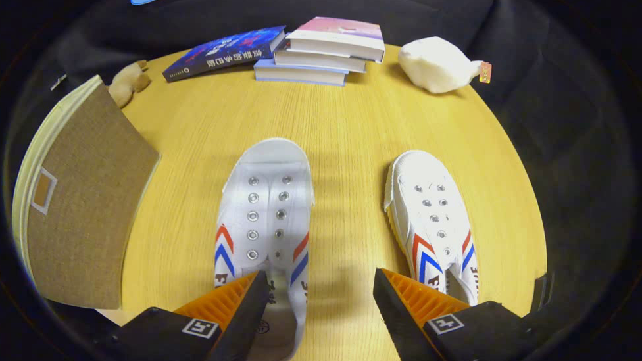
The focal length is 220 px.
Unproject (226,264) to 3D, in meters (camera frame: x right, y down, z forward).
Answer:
(-0.072, 0.072, 0.141)

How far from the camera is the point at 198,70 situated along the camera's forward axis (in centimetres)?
34.7

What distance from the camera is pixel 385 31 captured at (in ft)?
1.76

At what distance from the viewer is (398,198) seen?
201mm

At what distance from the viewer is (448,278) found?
0.505ft

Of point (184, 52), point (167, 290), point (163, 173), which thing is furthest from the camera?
point (184, 52)

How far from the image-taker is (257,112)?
30.4 centimetres

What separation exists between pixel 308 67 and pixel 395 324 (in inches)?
15.51

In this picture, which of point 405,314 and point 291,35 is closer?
point 405,314

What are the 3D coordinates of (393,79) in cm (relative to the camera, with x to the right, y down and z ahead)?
(14.7, -23.7, 37.9)

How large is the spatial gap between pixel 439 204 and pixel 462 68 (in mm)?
329

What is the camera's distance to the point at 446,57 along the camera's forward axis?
0.28 meters

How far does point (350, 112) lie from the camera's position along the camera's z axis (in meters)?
0.31

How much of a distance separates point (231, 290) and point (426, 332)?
0.358ft

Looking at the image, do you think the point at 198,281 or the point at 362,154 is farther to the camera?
the point at 362,154

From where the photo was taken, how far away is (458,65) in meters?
0.29

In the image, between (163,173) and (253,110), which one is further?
(253,110)

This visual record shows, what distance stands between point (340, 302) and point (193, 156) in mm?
271

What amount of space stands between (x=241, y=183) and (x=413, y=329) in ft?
0.56

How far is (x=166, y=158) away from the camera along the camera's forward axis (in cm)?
25.6

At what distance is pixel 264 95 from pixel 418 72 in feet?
0.94

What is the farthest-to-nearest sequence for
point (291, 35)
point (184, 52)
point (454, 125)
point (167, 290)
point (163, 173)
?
point (184, 52) > point (454, 125) > point (291, 35) > point (163, 173) > point (167, 290)

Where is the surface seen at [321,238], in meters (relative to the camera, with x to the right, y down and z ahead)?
(0.000, 0.066, 0.208)
